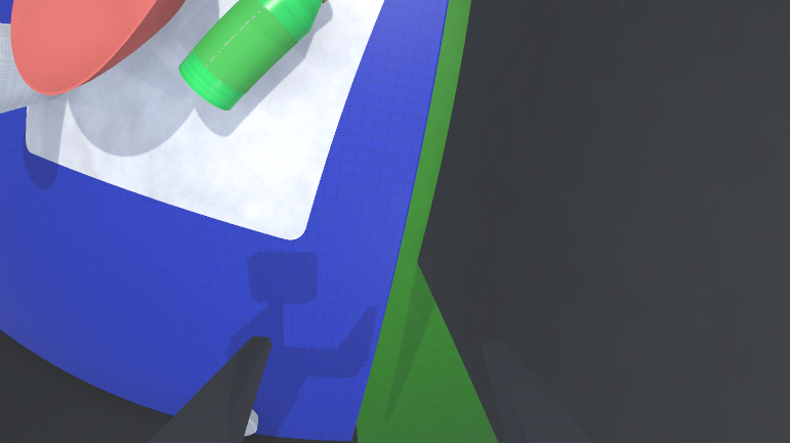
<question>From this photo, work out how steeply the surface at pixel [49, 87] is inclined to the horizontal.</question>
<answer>73°</answer>
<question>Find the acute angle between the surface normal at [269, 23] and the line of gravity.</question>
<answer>24°</answer>
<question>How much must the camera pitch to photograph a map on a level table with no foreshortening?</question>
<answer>26°</answer>
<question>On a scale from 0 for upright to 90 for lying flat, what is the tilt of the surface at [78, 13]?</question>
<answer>31°</answer>
